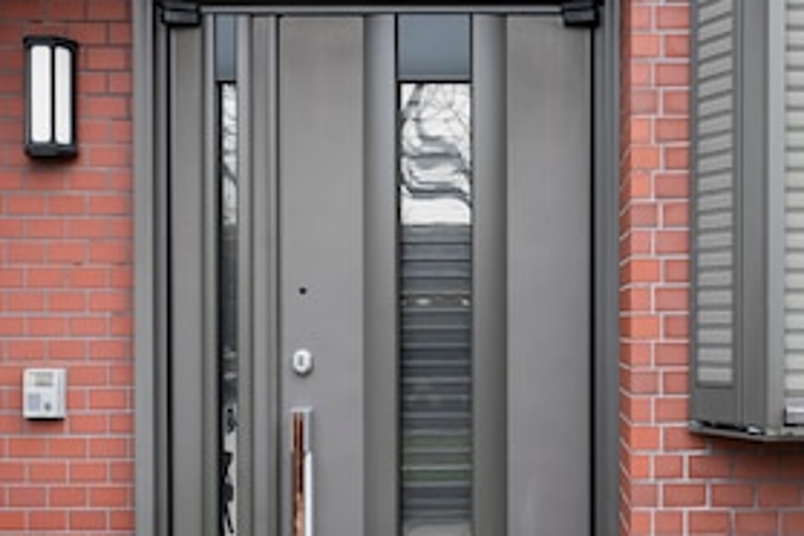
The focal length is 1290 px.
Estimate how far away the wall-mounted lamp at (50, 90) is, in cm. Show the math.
Edges: (49, 36), (51, 159)
True size ≈ 39.6 cm
Size in the image = sqrt((51 - 49)^2 + (159 - 36)^2) = 123 px
Distance = focal length * true size / size in the image = 1290 * 39.6 / 123 = 415.3 cm
